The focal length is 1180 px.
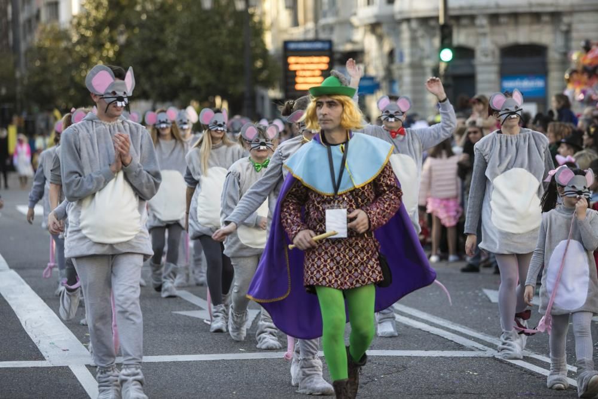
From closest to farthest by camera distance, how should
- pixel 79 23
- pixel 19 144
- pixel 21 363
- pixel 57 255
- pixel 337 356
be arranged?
pixel 337 356 < pixel 21 363 < pixel 57 255 < pixel 19 144 < pixel 79 23

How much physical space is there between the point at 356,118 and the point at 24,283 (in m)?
7.43

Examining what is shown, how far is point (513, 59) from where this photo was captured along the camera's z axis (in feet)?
132

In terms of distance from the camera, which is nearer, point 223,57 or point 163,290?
point 163,290

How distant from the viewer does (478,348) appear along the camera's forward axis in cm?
897

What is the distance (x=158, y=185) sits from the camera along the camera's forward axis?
714cm

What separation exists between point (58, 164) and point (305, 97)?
1.77 m

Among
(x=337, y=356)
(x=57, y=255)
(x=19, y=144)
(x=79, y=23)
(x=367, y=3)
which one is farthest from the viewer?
(x=79, y=23)

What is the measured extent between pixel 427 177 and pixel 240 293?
691cm

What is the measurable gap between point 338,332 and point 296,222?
0.64 metres

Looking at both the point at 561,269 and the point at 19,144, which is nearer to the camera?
the point at 561,269

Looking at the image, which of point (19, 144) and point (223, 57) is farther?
point (223, 57)

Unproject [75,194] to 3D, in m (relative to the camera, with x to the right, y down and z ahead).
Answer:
(-1.31, -0.03, 6.89)

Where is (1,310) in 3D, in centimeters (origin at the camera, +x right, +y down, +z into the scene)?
(-276, 102, 1089)

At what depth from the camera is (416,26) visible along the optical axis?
40.9 metres

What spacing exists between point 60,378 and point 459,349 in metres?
3.01

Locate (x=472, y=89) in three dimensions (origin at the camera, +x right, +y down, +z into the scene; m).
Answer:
(6.02, -3.83, 40.88)

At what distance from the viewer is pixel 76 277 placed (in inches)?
390

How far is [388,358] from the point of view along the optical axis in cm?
862

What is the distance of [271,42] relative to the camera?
59281mm

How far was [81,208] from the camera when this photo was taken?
7016mm

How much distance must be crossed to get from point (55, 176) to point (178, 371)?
1633 mm

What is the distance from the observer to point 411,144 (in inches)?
377
